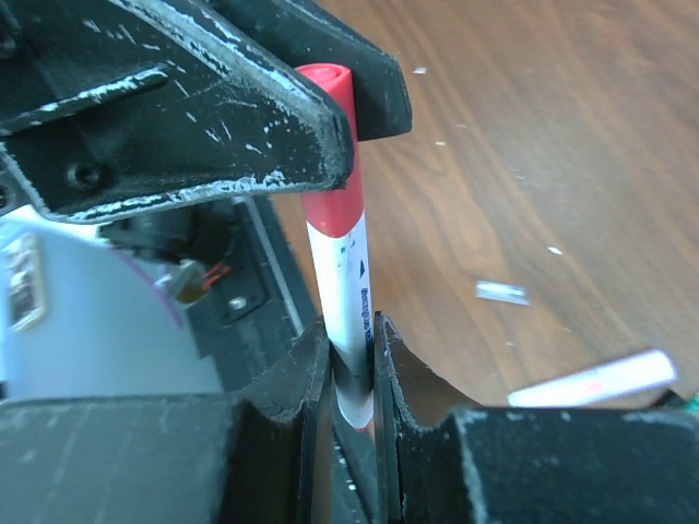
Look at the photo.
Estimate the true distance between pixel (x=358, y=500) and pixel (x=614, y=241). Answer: about 12.7 inches
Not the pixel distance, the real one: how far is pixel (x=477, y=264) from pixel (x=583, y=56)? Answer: about 8.3 inches
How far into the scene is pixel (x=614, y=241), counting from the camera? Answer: about 13.7 inches
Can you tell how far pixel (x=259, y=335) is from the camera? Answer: about 18.8 inches
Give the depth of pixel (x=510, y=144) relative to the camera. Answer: about 15.6 inches
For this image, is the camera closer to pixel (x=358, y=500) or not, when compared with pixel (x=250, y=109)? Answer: no
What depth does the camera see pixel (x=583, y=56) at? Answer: about 15.0 inches
